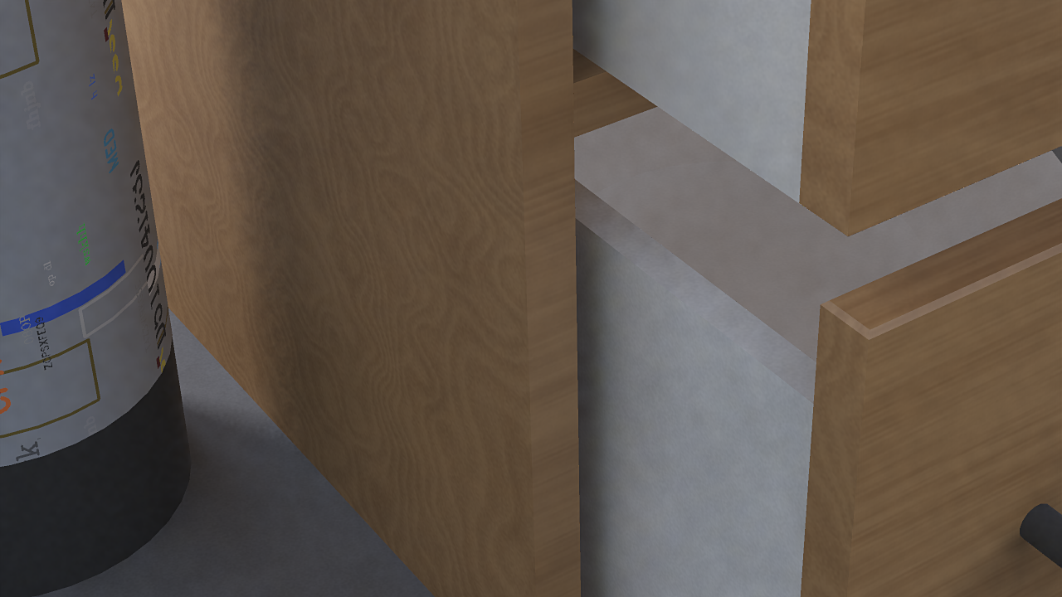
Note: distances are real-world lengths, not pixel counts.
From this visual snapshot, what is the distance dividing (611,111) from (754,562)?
0.089 m

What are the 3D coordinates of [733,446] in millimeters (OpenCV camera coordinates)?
(37, 27, 390)

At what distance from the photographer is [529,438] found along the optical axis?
0.418 meters

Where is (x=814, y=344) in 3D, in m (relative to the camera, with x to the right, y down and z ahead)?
(0.072, 0.012, 0.538)

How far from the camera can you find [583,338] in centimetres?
42.6

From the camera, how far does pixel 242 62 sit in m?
0.479

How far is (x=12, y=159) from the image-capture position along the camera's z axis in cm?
43.4

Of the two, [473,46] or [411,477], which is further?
[411,477]

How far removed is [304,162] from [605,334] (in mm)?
90

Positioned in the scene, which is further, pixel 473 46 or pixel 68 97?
pixel 68 97

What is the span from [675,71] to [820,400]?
62 mm

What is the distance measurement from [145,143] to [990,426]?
0.269 m

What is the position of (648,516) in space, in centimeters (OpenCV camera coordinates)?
(2.4, 4.4, 42.9)

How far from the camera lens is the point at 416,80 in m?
0.406

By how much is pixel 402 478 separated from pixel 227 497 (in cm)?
6.1

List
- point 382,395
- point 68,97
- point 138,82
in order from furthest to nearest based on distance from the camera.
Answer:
1. point 138,82
2. point 382,395
3. point 68,97

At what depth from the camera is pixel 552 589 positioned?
1.458ft

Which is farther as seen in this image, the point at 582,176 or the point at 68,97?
the point at 582,176

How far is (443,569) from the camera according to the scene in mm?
482

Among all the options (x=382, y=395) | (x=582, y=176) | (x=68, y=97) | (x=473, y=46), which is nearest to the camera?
(x=473, y=46)

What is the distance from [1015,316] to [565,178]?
0.086 m

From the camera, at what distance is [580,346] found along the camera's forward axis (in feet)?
1.405

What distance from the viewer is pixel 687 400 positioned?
0.399 m
